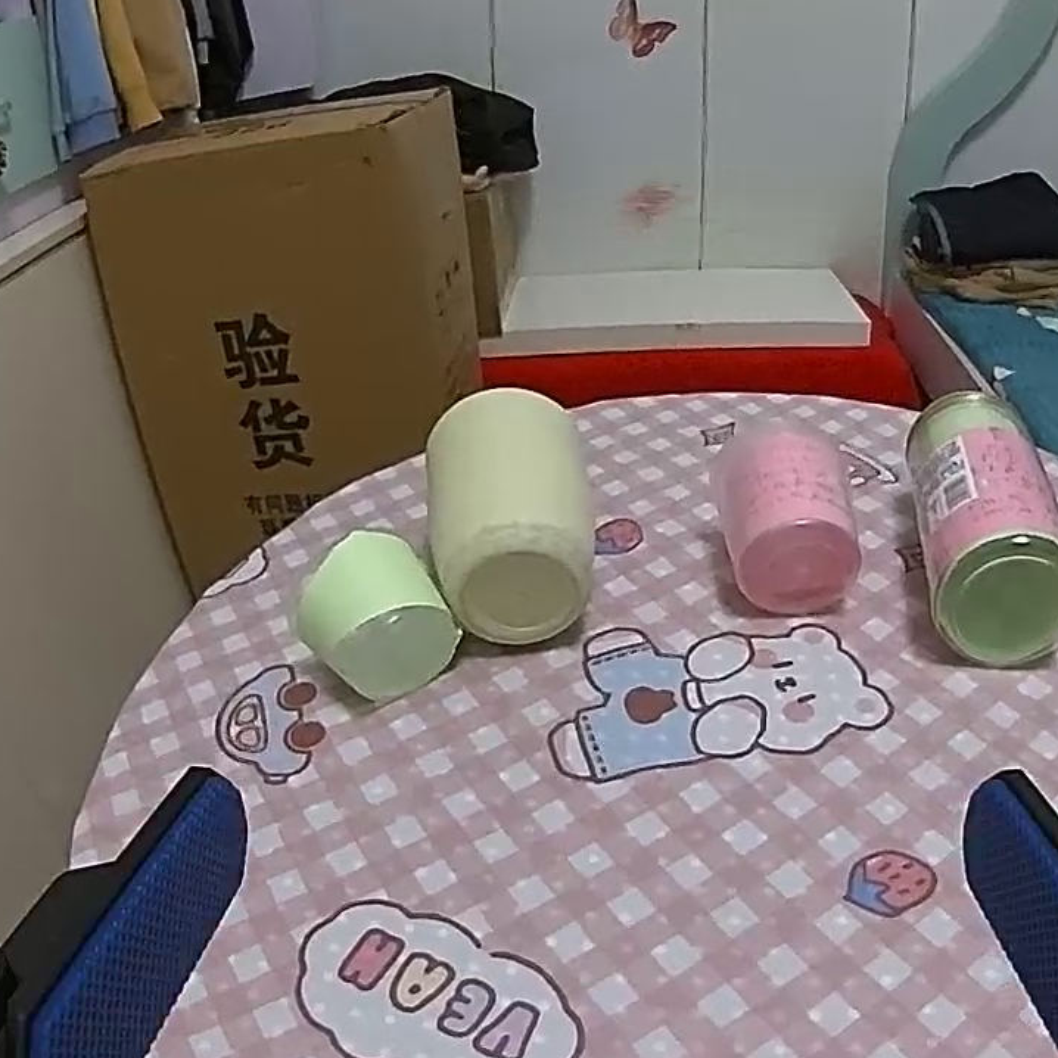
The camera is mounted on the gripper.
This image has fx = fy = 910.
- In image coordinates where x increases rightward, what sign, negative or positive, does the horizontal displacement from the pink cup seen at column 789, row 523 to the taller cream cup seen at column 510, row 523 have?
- negative
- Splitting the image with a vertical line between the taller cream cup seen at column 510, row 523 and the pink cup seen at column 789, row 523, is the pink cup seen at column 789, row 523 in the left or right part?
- right
